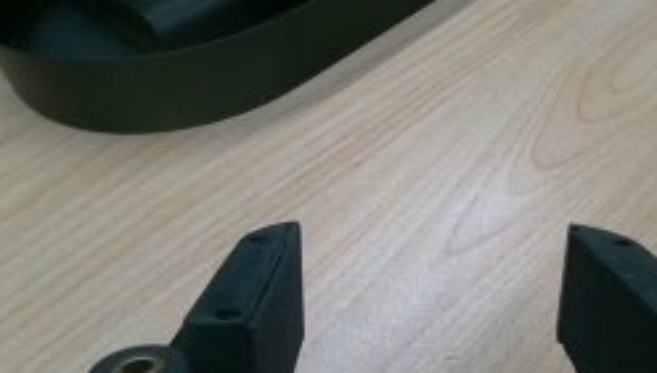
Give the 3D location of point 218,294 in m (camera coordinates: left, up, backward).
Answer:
(0.015, -0.015, -0.080)

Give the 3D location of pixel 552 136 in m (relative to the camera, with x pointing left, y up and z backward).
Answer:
(-0.076, 0.017, -0.192)

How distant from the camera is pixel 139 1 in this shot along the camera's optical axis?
0.780 ft

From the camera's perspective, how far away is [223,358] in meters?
0.073

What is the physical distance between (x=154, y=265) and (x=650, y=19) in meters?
0.216

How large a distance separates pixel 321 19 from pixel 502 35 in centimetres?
7.7

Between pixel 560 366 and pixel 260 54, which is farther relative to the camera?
pixel 260 54

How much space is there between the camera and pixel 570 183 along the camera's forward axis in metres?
0.176

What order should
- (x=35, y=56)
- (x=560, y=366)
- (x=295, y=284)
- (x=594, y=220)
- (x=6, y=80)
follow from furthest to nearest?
(x=6, y=80) > (x=35, y=56) > (x=594, y=220) > (x=560, y=366) > (x=295, y=284)

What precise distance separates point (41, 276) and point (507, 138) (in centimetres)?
15.2

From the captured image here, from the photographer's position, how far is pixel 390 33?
247 mm

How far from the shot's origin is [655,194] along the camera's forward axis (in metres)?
0.168

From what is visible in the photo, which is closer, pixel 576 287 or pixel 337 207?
pixel 576 287

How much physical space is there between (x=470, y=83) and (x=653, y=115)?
0.065 metres

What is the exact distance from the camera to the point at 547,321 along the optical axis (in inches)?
5.63

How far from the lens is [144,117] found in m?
0.210

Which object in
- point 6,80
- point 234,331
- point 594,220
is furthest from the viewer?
point 6,80

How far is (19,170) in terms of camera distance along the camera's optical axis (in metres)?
0.208

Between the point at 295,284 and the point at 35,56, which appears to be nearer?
the point at 295,284

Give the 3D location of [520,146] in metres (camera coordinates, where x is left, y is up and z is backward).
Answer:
(-0.065, 0.013, -0.190)

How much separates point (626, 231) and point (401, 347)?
76mm

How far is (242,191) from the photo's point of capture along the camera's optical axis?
0.624 feet

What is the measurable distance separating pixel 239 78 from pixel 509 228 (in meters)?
0.107
